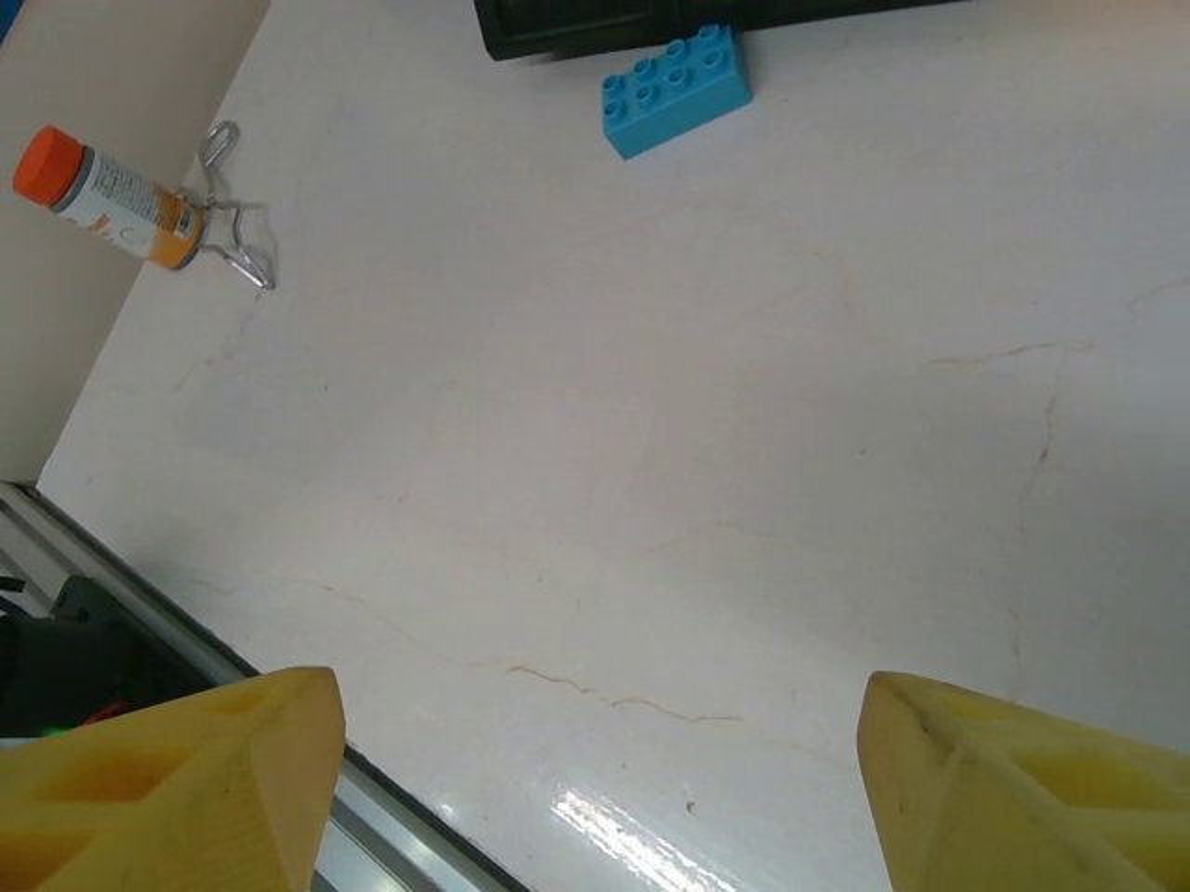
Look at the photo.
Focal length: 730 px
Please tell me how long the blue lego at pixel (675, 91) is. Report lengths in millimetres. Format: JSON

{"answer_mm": 64}

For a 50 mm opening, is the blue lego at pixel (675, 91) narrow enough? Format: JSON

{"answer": true}

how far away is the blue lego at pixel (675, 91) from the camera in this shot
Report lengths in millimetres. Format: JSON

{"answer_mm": 311}

